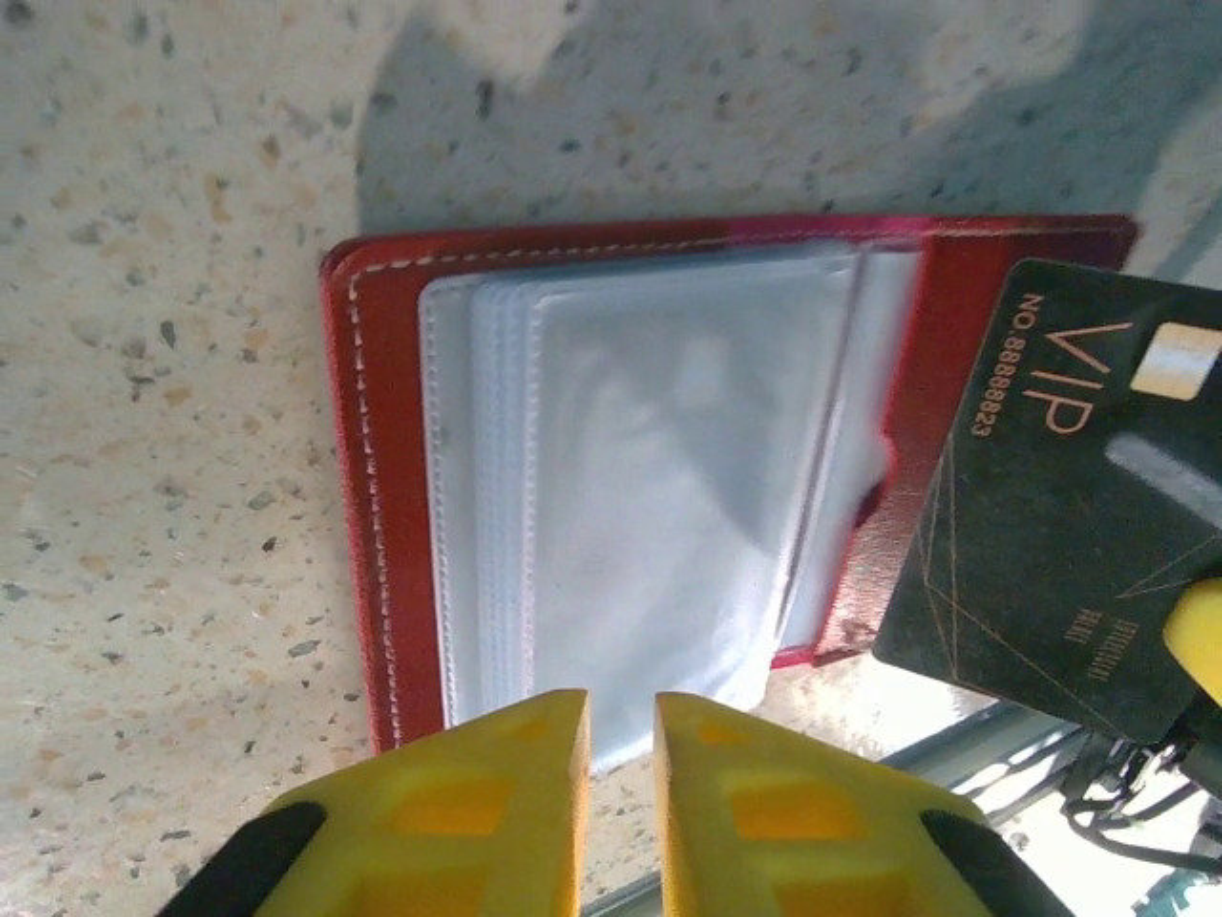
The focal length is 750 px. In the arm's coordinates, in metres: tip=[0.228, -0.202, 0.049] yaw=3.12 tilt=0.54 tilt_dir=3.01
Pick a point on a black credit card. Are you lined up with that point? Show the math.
Black credit card: pixel (1070, 518)
Going straight down, the gripper lands at: (530, 603)
Offset right in the image ≈ 0.087 m
Offset up in the image ≈ 0.004 m
Image right, in the arm's axes = (cos(yaw), sin(yaw)) = (cos(3.12), sin(3.12)) = (-1.000, 0.022)
Image up, in the arm's axes = (-sin(yaw), cos(yaw)) = (-0.022, -1.000)
Move = offset right × image right + offset up × image up = 0.087 × (-1.000, 0.022) + 0.004 × (-0.022, -1.000) = (-0.087, -0.002) m
Target = tip + move = (0.228, -0.202) + (-0.087, -0.002) = (0.141, -0.204) m
Distance to move = √((-0.087)² + (-0.002)²) = 0.087 m
Lined up (within 0.02 m)? 0.087 ≥ 0.02, so no
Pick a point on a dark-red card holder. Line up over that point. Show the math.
Dark-red card holder: pixel (373, 480)
Going straight down, the gripper lands at: (530, 603)
Offset right in the image ≈ -0.019 m
Offset up in the image ≈ 0.025 m
Image right, in the arm's axes = (cos(yaw), sin(yaw)) = (cos(3.12), sin(3.12)) = (-1.000, 0.022)
Image up, in the arm's axes = (-sin(yaw), cos(yaw)) = (-0.022, -1.000)
Move = offset right × image right + offset up × image up = -0.019 × (-1.000, 0.022) + 0.025 × (-0.022, -1.000) = (0.018, -0.025) m
Target = tip + move = (0.228, -0.202) + (0.018, -0.025) = (0.246, -0.227) m
Distance to move = √(0.018² + (-0.025)²) = 0.031 m
Lined up already (within 0.02 m)? 0.031 ≥ 0.02, so no
